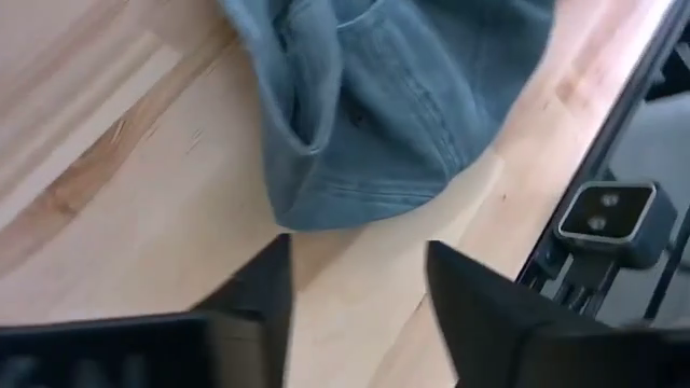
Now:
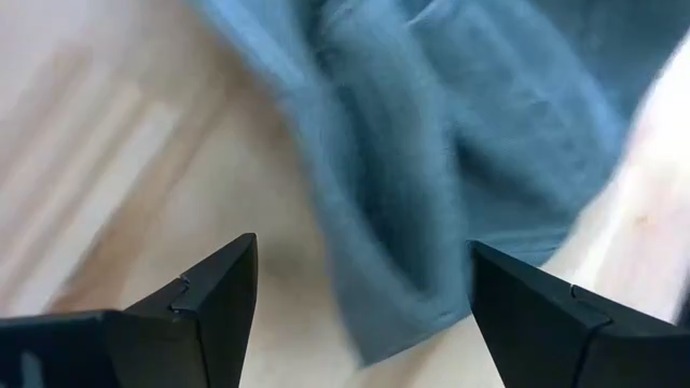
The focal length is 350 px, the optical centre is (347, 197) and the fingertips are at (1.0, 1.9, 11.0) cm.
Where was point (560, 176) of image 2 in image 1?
[435, 144]
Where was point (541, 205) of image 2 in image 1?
[422, 163]
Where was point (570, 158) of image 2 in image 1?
[444, 133]
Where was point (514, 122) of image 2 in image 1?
[409, 103]
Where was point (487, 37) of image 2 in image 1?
[398, 44]
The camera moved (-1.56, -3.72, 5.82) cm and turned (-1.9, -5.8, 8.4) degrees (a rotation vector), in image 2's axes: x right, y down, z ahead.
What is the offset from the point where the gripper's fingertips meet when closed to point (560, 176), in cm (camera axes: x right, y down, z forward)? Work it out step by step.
Same point in image 1: (435, 144)
Lens distortion: small
With the camera's turn undone = (435, 144) rotated by (1.9, 5.8, -8.4) degrees = (464, 115)
Shift in x = 464 - 560 = -96 px
Pixels from centre = 464 - 347 = 117 px
Depth = (focal length × move right - pixels from centre × move ahead) / shift = (350 × (-1.56) - 117 × 5.82) / (-96) = (-546 - 680.94) / (-96) = -1226.94 / (-96) = 12.8 cm
Right of the camera = (x - centre x) × depth / focal length = (560 - 347) × 12.8 / 350 = 7.8 cm
Down from the camera = (y - centre y) × depth / focal length = (176 - 197) × 12.8 / 350 = -0.8 cm
Offset = (right, down, depth) - fingertips = (7.8, -0.8, 12.8) - (1.0, 1.9, 11.0) = (6.8, -2.7, 1.8) cm
Between the fingers? no
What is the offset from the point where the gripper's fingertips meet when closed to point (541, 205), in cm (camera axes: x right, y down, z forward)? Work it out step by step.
Same point in image 1: (422, 163)
Lens distortion: small
With the camera's turn undone = (422, 163) rotated by (1.9, 5.8, -8.4) degrees = (453, 137)
Shift in x = 453 - 541 = -88 px
Pixels from centre = 453 - 347 = 106 px
Depth = (focal length × move right - pixels from centre × move ahead) / shift = (350 × (-1.56) - 106 × 5.82) / (-88) = (-546 - 616.92) / (-88) = -1162.92 / (-88) = 13.2 cm
Right of the camera = (x - centre x) × depth / focal length = (541 - 347) × 13.2 / 350 = 7.3 cm
Down from the camera = (y - centre y) × depth / focal length = (205 - 197) × 13.2 / 350 = 0.3 cm
Offset = (right, down, depth) - fingertips = (7.3, 0.3, 13.2) - (1.0, 1.9, 11.0) = (6.3, -1.6, 2.2) cm
Between the fingers? no
